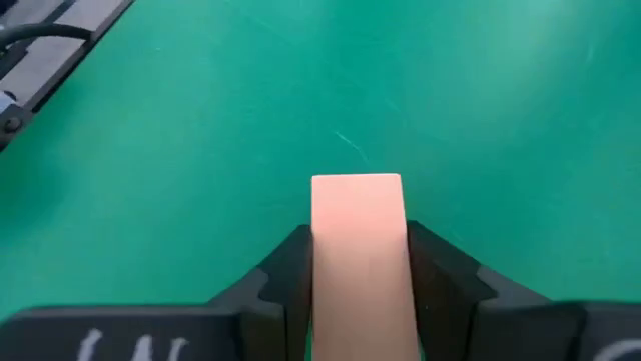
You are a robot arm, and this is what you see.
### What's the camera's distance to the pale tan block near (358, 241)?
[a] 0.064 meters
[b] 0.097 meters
[b] 0.097 meters

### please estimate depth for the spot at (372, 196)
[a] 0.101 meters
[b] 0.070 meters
[a] 0.101 meters

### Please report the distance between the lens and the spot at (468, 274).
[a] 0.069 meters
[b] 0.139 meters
[a] 0.069 meters

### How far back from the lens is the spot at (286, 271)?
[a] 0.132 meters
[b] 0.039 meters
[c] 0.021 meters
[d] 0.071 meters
[d] 0.071 meters

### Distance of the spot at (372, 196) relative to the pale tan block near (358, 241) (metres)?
0.015 meters.

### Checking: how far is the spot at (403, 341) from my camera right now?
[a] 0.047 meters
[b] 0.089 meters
[b] 0.089 meters

